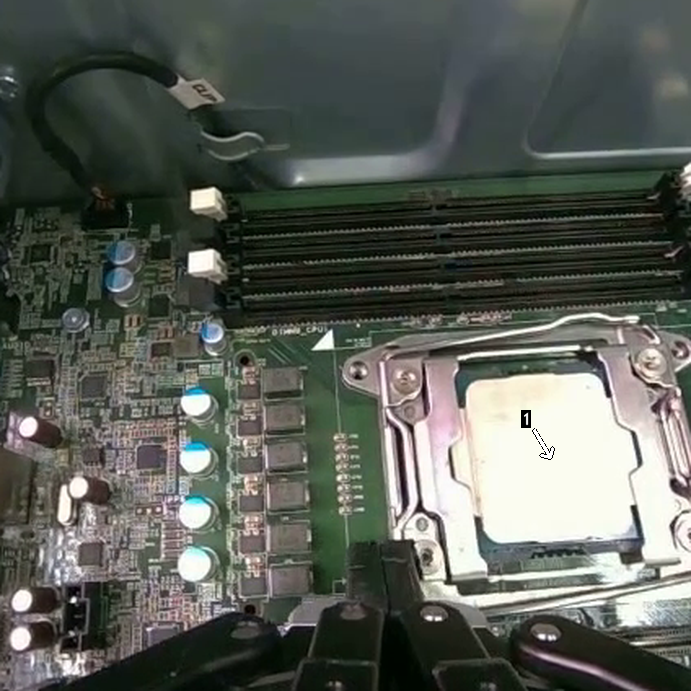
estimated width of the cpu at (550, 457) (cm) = 4.9
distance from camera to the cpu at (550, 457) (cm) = 17.0
